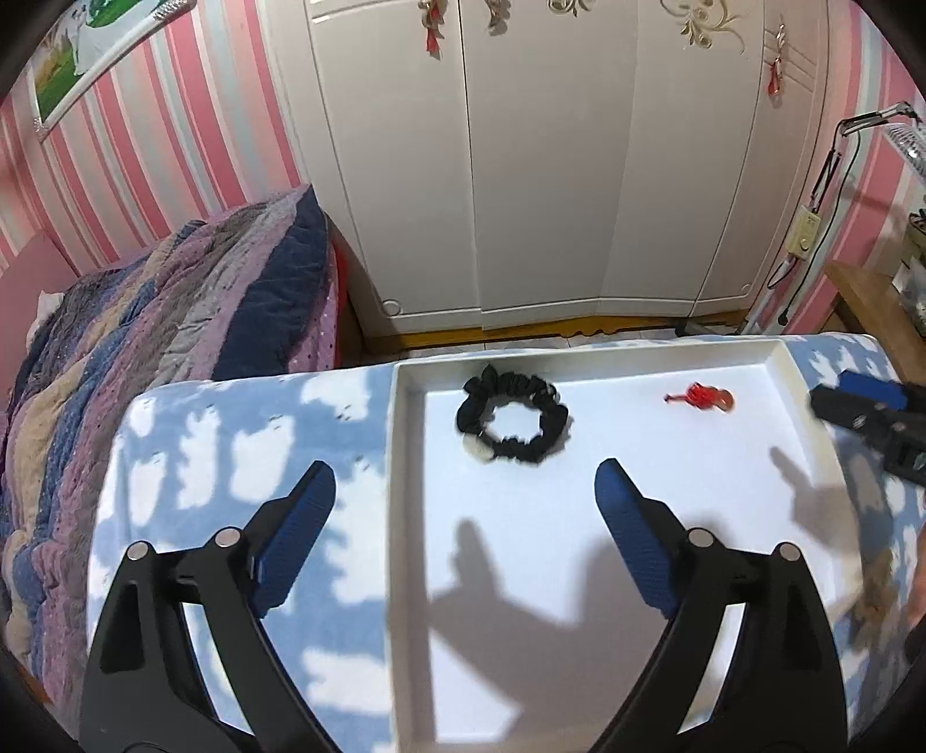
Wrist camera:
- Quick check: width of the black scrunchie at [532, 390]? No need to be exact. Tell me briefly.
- 6 centimeters or so.
